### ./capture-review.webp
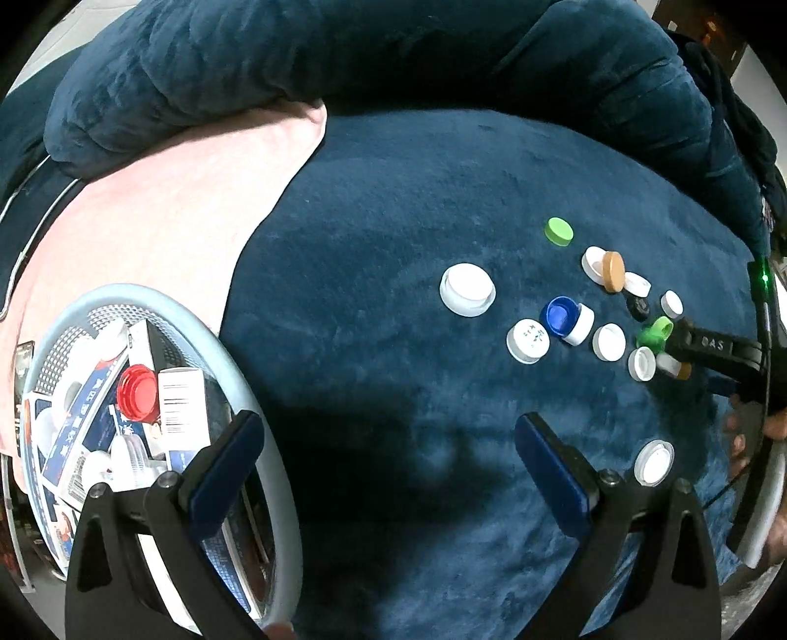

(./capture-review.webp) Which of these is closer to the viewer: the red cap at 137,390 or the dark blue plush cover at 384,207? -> red cap
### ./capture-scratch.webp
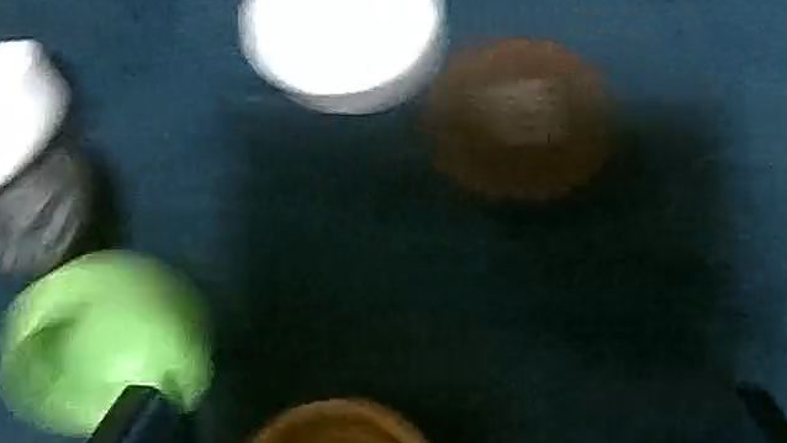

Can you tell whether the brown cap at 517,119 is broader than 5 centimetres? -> no
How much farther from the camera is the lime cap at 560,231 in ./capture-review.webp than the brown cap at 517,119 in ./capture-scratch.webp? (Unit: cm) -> 12.0
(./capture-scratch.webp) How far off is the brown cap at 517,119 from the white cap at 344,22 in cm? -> 3.5
